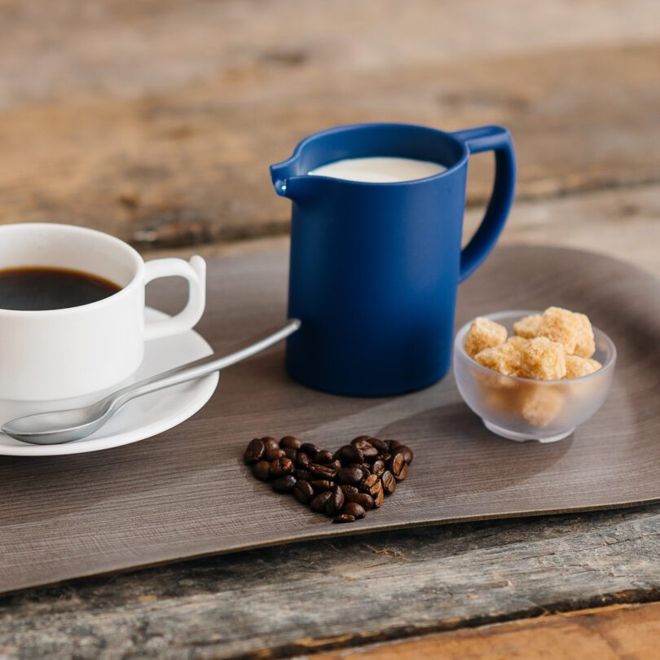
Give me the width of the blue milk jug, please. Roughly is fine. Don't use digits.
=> Three inches
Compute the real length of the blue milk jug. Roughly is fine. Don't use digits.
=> Five inches
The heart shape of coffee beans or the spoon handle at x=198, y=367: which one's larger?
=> The spoon handle
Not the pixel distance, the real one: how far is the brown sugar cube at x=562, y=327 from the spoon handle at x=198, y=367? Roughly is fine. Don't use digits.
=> Six inches
